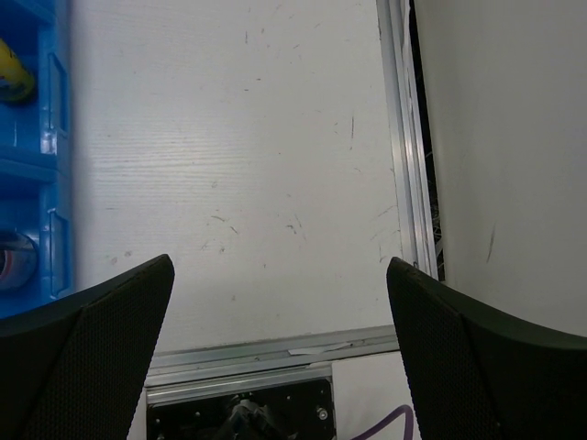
viewer distance to point (447,360) (cm)	9.1
point (43,378) distance to camera (cm)	7.3
point (500,205) observed depth (cm)	42.9
point (264,346) depth (from camera) (cm)	40.7
